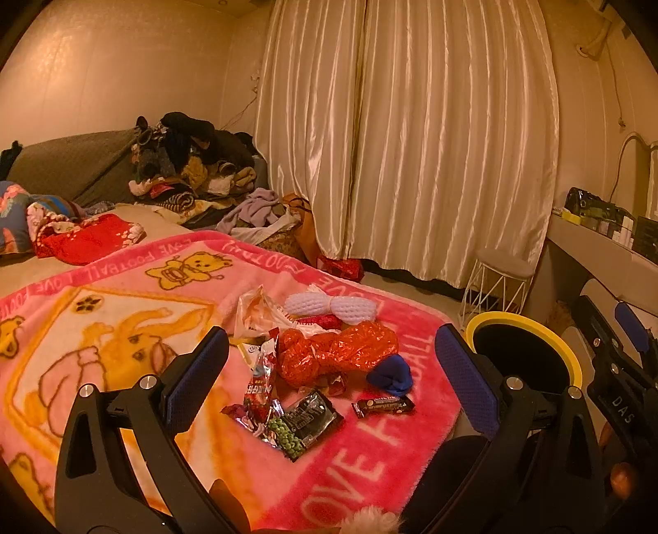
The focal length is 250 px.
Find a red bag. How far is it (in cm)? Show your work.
Location: (341, 267)
Edges: (316, 266), (364, 271)
Size in the image = √((364 - 316)² + (271 - 266)²) = 48 px
Physical size ≈ 32.9 cm
Distance = focal length × physical size / size in the image = 250 × 32.9 / 48 = 171.4 cm
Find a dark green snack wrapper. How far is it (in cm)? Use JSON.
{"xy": [302, 425], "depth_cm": 20.9}
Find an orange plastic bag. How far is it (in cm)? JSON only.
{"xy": [337, 354], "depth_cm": 27.1}
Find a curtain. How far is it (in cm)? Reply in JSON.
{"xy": [411, 144], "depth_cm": 134.7}
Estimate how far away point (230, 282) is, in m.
0.527
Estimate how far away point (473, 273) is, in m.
1.237
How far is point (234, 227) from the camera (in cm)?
153.2
